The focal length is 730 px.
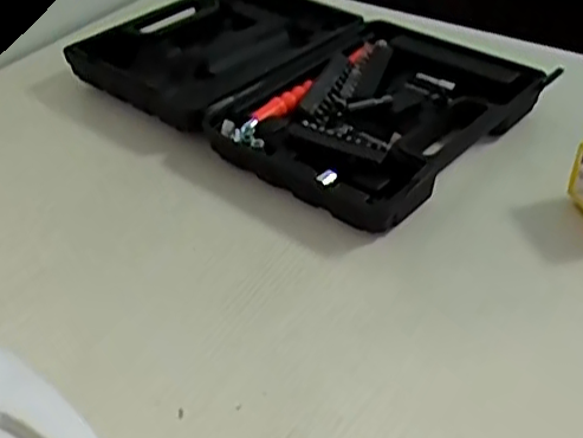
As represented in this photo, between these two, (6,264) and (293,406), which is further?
(6,264)

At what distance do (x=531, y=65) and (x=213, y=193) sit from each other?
0.265 metres

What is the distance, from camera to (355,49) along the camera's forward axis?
61.5 centimetres

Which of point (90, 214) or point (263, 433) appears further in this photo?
point (90, 214)

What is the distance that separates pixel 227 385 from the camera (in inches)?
14.92

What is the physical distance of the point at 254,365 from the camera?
1.290 ft

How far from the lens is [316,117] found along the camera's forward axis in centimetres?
55.6

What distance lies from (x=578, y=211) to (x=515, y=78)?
13.4cm

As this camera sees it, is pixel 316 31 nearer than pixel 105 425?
No

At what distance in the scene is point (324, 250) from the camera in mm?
457

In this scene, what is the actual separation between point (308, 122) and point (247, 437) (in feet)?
0.837

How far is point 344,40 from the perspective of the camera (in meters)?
0.627

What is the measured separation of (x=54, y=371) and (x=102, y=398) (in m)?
0.034

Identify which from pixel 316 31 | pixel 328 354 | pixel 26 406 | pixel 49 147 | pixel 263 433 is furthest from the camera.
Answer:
pixel 316 31

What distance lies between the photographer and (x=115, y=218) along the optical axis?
496 millimetres

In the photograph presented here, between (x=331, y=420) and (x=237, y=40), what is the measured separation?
0.416 meters

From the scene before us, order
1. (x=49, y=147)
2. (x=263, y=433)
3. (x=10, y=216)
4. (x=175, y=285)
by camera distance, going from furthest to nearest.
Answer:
(x=49, y=147) → (x=10, y=216) → (x=175, y=285) → (x=263, y=433)

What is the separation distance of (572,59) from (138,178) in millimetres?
378

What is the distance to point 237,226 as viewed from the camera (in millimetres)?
481

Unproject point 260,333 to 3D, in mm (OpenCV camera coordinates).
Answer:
(-17, 64, 412)

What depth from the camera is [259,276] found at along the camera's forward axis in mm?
446

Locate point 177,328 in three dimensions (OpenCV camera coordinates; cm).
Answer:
(-6.3, 6.1, 40.9)

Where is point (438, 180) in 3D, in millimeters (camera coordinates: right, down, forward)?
(98, -26, 490)
